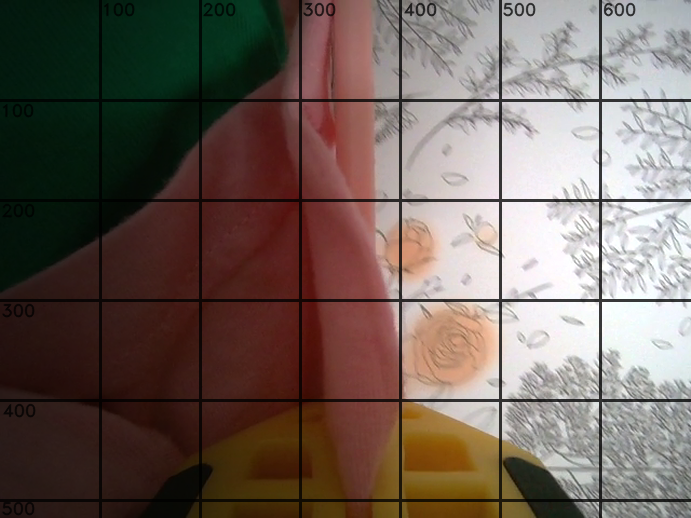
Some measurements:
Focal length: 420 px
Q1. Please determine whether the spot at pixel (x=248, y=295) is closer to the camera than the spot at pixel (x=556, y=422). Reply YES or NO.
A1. YES.

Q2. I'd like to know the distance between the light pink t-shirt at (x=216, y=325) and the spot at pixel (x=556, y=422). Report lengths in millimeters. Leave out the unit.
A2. 131

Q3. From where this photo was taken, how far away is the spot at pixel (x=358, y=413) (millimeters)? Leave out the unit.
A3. 62

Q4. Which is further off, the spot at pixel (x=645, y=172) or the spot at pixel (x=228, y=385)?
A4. spot at pixel (x=645, y=172)

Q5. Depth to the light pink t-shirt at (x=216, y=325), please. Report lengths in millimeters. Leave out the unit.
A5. 90

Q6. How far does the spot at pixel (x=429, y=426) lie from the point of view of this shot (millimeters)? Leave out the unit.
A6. 74

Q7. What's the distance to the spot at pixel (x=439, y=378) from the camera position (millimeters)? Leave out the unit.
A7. 152

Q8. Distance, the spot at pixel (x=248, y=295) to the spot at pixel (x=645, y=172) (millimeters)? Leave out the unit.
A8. 160

